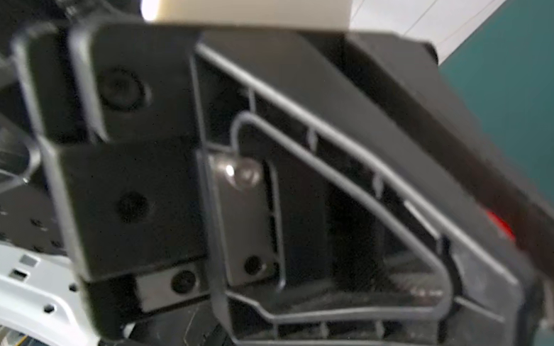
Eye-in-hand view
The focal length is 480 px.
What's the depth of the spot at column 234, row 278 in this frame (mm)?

About 112 millimeters.

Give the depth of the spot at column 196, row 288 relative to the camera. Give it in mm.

Maybe 123 millimeters.

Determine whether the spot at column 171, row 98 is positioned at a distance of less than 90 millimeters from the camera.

No

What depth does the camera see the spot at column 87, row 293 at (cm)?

It's about 11.9 centimeters away.

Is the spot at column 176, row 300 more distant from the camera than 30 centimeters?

No

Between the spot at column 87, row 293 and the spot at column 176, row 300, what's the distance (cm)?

Roughly 1.7 centimeters in a straight line.

